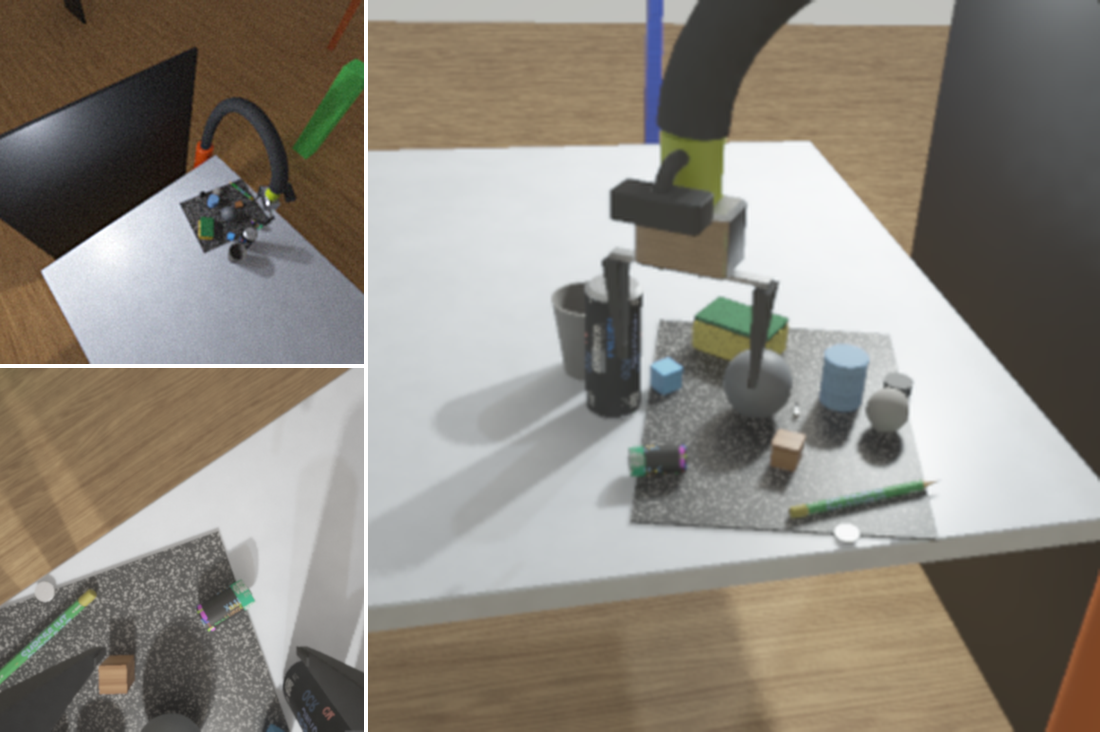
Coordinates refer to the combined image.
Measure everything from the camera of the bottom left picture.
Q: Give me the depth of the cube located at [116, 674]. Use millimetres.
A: Maybe 238 mm.
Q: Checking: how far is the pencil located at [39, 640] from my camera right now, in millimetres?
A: Depth: 262 mm.
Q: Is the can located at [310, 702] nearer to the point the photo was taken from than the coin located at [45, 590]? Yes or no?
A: yes
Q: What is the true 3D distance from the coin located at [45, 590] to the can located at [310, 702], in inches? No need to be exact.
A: Roughly 10 in in a straight line.
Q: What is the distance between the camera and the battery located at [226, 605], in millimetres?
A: I'd estimate 228 mm.
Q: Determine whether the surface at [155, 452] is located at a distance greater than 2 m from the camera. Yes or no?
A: no
